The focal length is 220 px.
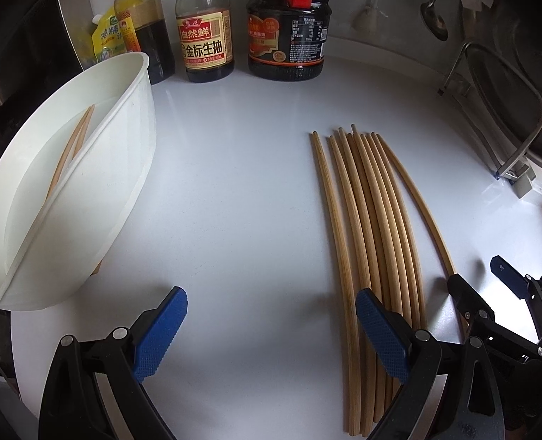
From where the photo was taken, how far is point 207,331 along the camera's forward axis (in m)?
0.112

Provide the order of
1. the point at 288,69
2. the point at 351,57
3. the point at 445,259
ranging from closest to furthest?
the point at 445,259 < the point at 288,69 < the point at 351,57

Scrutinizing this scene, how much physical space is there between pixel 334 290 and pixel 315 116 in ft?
0.537

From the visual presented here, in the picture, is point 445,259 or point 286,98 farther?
point 286,98

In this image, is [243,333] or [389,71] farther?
[389,71]

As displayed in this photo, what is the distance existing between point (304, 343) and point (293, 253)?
57mm

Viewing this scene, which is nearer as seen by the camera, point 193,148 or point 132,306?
point 132,306

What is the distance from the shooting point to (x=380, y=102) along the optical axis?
0.222m

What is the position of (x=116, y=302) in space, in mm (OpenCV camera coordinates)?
(-108, 56, 115)

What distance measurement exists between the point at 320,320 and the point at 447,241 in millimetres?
131

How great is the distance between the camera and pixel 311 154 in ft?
0.563

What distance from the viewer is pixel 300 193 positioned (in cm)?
15.4

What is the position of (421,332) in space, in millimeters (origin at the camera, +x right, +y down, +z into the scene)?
(61, 45, 63)

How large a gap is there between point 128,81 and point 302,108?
0.203 metres

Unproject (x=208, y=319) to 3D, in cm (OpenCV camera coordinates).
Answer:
(-3.7, 5.9, 11.5)

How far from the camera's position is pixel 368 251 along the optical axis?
0.432 feet

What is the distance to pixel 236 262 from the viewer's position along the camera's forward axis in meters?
0.131

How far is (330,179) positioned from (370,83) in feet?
0.707

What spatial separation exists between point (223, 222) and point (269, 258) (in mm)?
39

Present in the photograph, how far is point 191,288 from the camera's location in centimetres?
12.3

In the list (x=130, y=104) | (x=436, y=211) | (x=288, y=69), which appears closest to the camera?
(x=130, y=104)

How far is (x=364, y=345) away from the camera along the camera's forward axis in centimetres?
10.7

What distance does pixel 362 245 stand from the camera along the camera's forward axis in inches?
5.24
